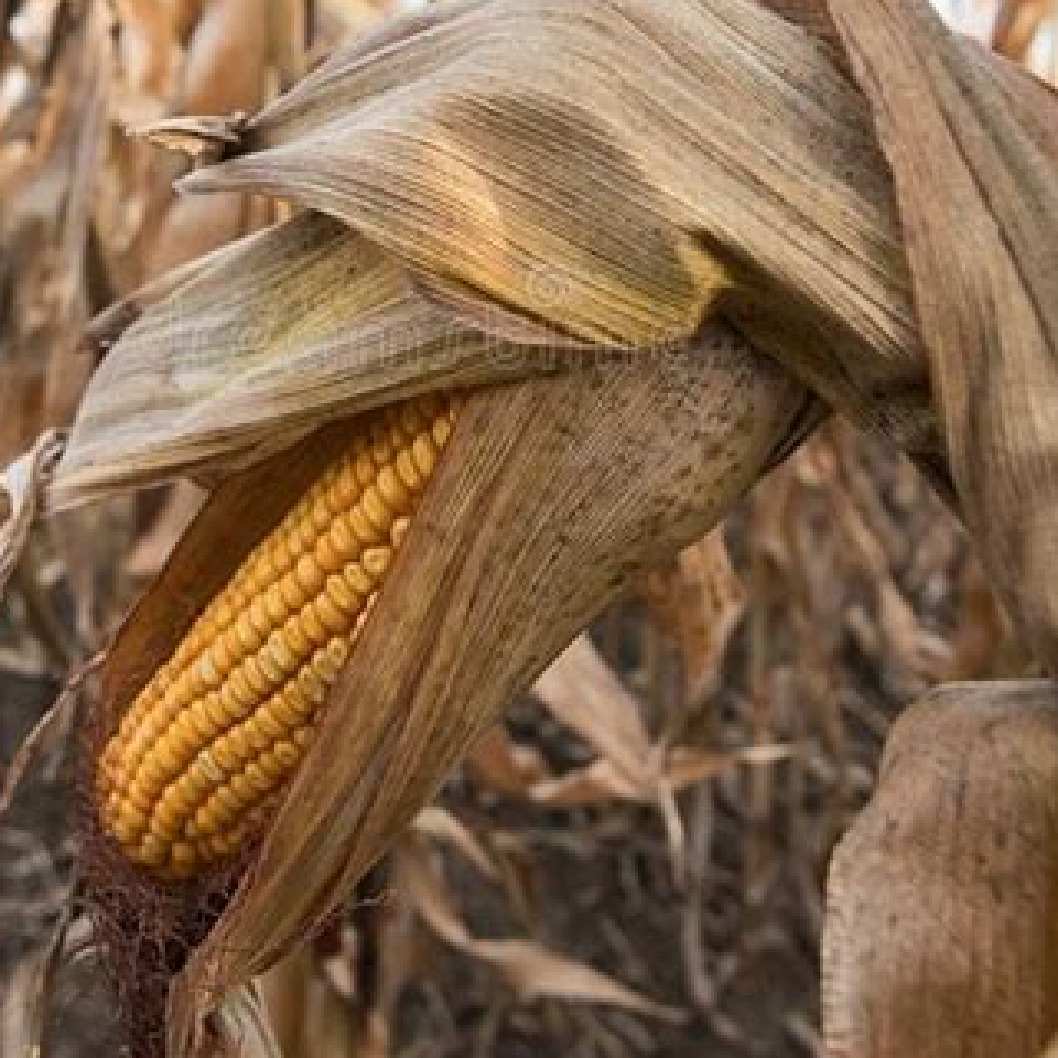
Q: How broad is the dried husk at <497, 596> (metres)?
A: About 0.056 metres
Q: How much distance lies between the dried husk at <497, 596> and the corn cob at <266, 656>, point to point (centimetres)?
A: About 4.5 centimetres
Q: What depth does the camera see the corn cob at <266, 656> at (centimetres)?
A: About 36.3 centimetres
